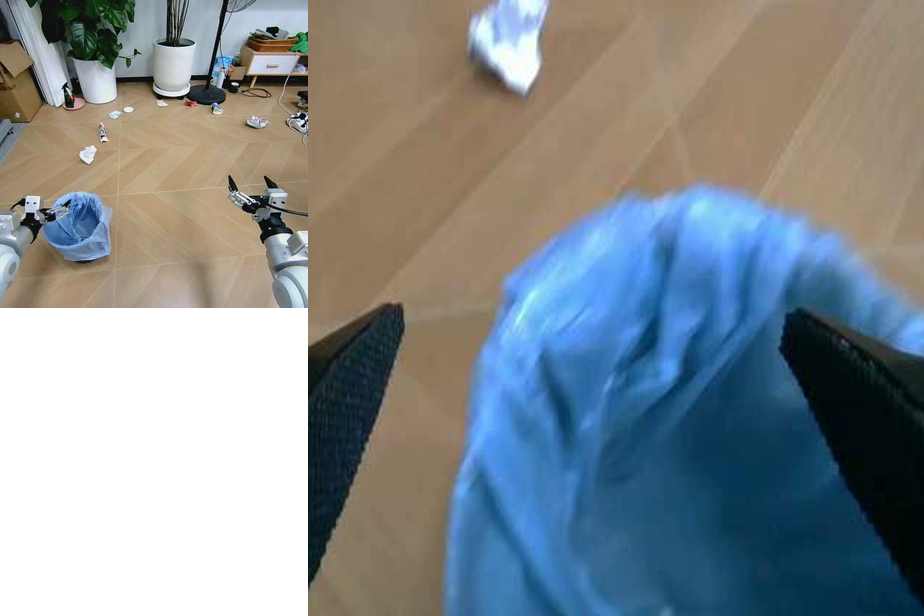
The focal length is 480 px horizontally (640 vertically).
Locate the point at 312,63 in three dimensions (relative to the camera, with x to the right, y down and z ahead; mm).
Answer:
(-510, -310, 739)

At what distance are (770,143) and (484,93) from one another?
0.436 meters

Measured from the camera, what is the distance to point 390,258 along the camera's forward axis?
1.863 feet

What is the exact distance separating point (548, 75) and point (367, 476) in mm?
539

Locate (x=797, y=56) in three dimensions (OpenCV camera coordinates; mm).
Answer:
(296, -312, 829)

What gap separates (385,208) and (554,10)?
0.436m

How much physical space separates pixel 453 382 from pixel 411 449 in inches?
2.73

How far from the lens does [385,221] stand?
594 millimetres

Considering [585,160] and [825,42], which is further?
[825,42]

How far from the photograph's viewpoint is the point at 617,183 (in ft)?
2.160

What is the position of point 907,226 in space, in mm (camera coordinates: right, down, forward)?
(372, -79, 664)

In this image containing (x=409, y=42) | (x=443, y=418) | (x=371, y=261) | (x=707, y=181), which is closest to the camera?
(x=443, y=418)

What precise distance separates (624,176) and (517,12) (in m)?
0.260

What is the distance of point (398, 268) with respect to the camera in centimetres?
56.2

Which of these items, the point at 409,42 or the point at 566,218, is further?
the point at 409,42

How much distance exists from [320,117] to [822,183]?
29.19 inches

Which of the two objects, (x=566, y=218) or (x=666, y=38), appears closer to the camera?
(x=566, y=218)

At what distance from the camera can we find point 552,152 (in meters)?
0.679

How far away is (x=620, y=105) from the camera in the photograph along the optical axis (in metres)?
0.739

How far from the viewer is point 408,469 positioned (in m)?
0.449

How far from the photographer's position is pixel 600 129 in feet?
2.327

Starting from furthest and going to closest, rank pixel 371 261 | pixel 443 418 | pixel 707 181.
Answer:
pixel 707 181 → pixel 371 261 → pixel 443 418

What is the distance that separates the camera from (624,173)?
2.199ft
